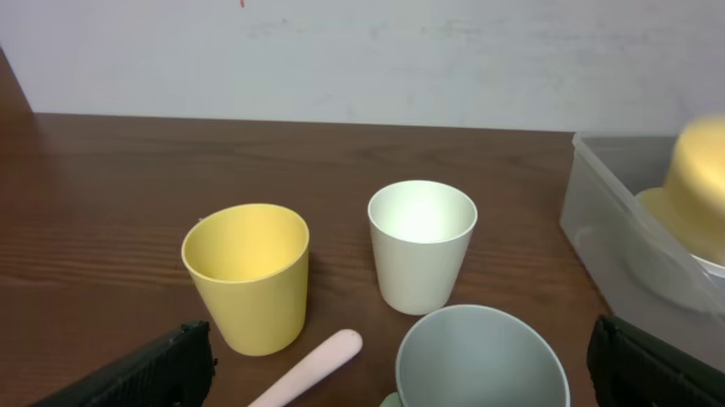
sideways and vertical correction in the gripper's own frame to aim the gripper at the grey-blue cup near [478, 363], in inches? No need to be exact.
right: 2 in / down: 4 in
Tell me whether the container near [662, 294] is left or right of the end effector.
right
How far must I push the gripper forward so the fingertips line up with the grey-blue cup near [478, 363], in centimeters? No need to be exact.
8 cm
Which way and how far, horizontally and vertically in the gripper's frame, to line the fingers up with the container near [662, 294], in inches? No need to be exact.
right: 7 in / down: 4 in
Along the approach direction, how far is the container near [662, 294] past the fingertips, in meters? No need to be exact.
0.13 m
